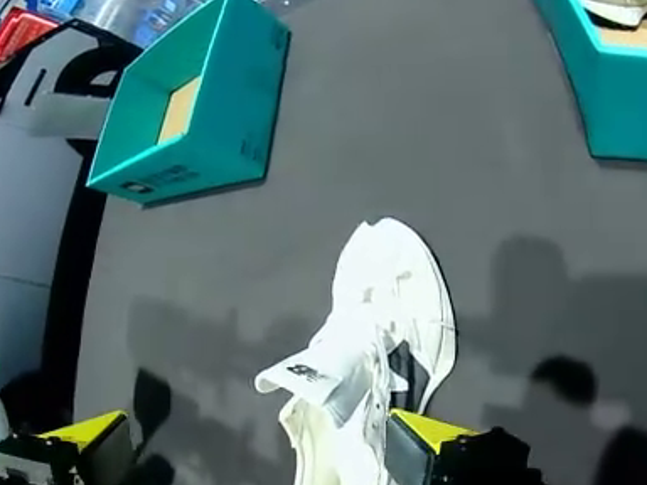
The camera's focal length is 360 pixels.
From the viewpoint of this photo, the white shoe near column 378, row 359 is 0.24 m away.
Seen from the camera, pixel column 374, row 234 lies at a depth of 0.31 m.
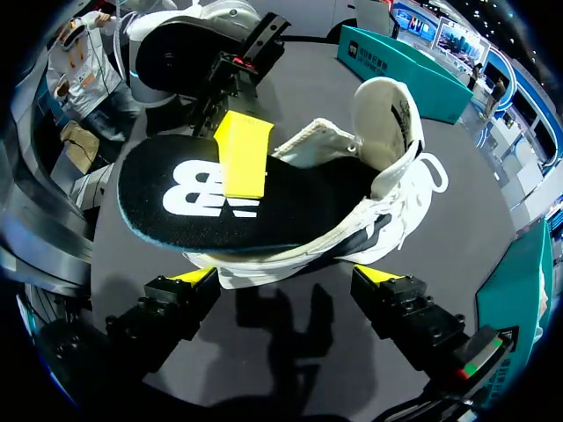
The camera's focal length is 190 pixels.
From the viewpoint of this photo, pixel column 309, row 66 is 0.44 m away.
Seen from the camera, pixel column 350, row 48 lies at a depth of 0.40 m.
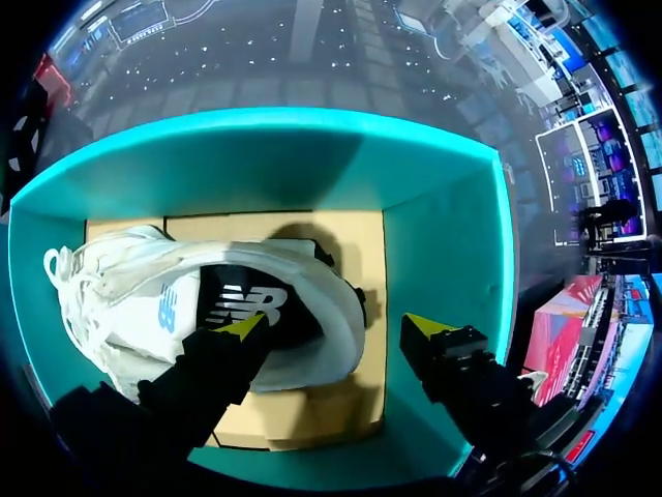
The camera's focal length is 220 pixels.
From the viewpoint of this photo, pixel column 184, row 296 is 0.09 m away.
Seen from the camera, pixel column 268, row 165 lies at a depth of 0.09 m.
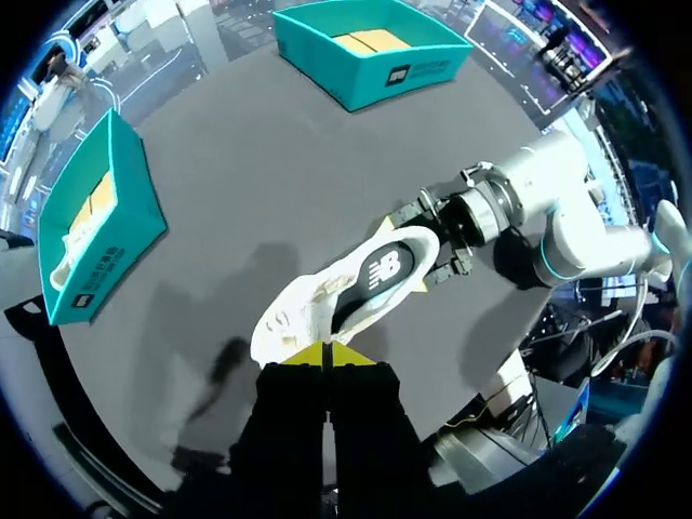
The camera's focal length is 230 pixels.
From the viewpoint of this photo, pixel column 511, row 338 is 0.36 m away.
Seen from the camera, pixel column 208, row 291 lies at a depth of 0.33 m.
